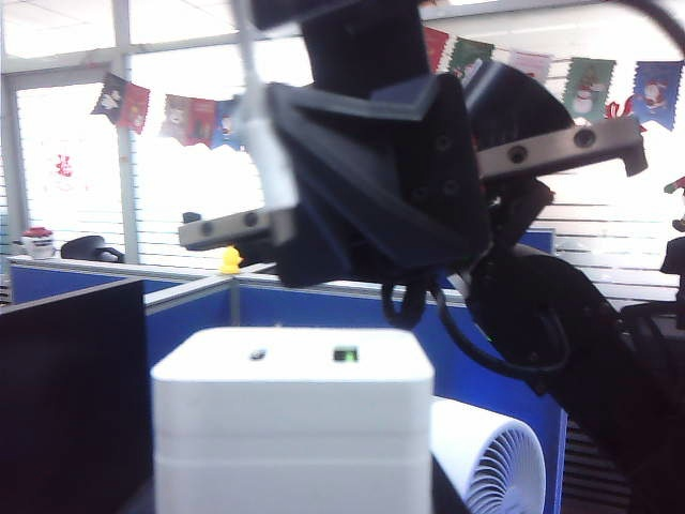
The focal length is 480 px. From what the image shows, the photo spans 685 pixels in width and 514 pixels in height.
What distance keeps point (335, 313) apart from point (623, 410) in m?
0.656

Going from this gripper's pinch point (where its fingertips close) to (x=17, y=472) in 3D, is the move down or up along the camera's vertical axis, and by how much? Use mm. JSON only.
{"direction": "down", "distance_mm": 146}

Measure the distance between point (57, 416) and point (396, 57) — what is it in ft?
1.464

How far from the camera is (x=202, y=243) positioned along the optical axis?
218 mm

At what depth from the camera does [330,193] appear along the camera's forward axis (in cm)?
14.1

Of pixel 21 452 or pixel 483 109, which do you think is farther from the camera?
pixel 21 452

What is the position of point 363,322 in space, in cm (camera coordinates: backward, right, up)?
(-88.7, 2.2, -11.9)

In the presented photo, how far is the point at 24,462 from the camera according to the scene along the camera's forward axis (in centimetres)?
42.1

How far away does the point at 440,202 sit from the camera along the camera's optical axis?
178mm

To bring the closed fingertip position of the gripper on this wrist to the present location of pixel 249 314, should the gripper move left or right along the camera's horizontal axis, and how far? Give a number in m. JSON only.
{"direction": "left", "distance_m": 0.190}

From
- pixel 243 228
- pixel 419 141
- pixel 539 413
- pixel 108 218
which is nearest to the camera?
pixel 419 141

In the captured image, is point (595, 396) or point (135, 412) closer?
point (595, 396)

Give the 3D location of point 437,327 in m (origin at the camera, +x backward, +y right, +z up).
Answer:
(-0.796, 0.141, -0.113)

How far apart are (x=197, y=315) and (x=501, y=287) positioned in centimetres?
69.3

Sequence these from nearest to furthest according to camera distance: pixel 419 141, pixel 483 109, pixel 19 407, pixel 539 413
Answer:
pixel 419 141
pixel 483 109
pixel 19 407
pixel 539 413

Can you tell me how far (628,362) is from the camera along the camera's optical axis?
27.4 centimetres

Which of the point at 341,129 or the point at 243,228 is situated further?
the point at 243,228

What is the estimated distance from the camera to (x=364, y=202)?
144 millimetres

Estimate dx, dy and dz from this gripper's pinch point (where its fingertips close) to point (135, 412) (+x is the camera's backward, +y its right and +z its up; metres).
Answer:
(-0.454, -0.234, -0.136)

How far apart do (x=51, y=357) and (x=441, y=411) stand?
1.431 ft

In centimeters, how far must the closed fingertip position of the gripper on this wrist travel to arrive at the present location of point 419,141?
12.2

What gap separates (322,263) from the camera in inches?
6.51

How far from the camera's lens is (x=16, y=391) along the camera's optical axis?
16.17 inches

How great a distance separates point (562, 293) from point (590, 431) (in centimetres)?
8.1

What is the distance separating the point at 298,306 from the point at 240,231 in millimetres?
723

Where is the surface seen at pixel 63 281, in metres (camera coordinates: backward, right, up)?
(-1.157, -0.682, -0.054)

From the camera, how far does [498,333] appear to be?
279 millimetres
